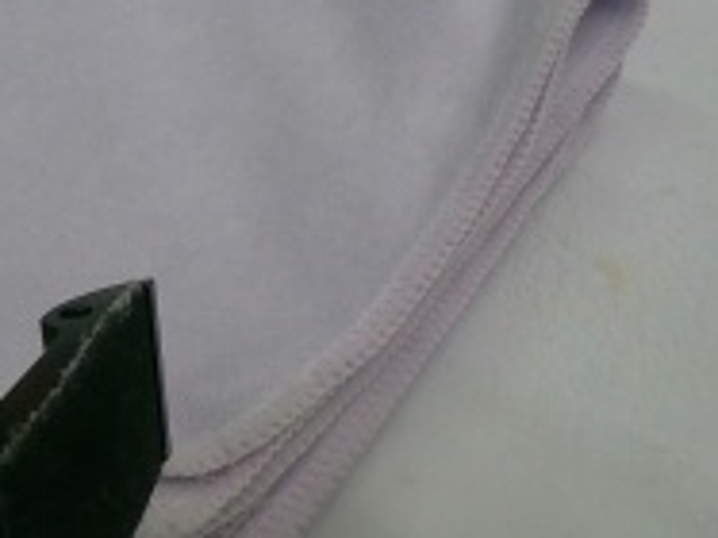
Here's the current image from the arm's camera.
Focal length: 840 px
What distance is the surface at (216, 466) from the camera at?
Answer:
5.4 inches
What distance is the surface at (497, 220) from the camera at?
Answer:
7.8 inches
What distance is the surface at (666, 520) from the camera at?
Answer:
5.9 inches
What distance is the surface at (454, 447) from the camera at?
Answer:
6.4 inches
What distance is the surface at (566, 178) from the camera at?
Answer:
8.4 inches
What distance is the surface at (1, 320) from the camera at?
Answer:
6.7 inches
